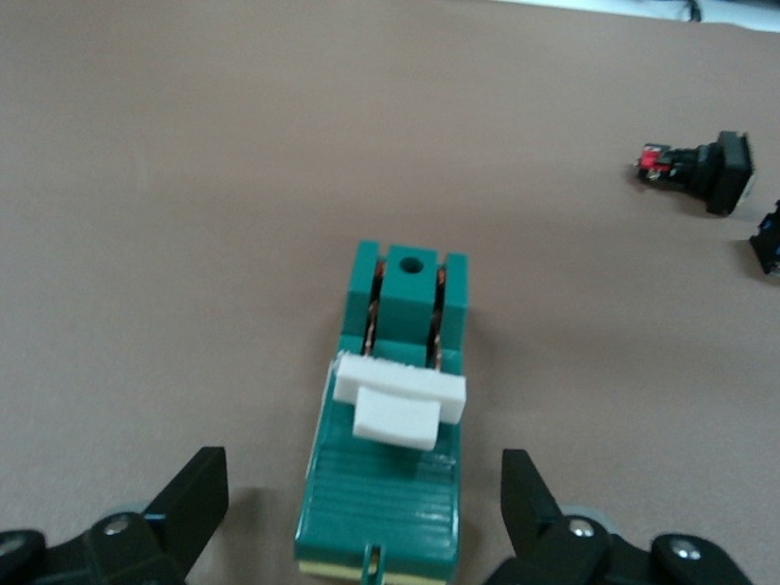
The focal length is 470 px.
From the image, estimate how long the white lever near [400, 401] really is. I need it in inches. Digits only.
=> 1.5
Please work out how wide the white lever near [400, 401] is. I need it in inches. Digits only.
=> 0.9
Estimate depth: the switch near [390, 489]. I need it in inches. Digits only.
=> 5.1
